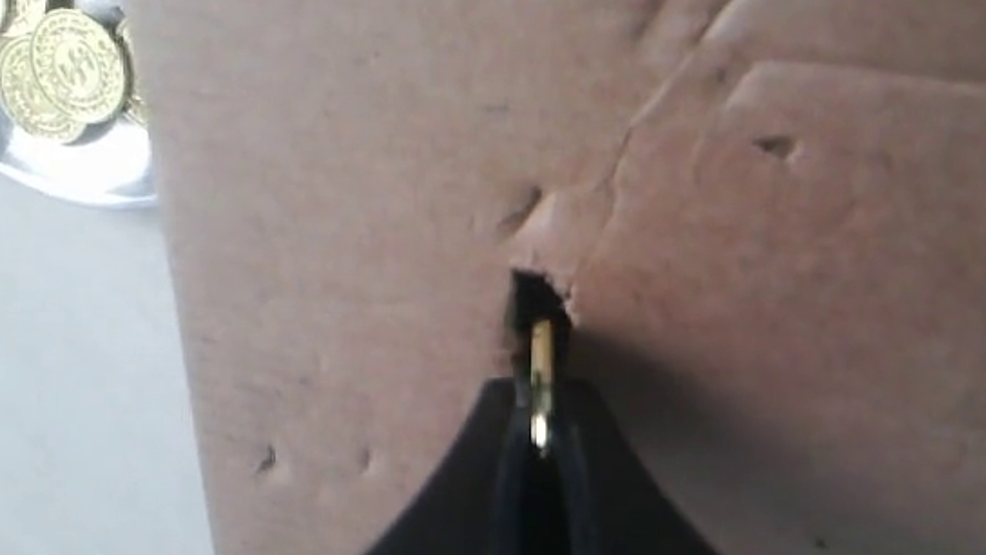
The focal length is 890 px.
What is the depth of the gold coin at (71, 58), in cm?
26.9
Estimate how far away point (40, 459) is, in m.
0.371
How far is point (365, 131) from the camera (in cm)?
12.5
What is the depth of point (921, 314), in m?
0.107
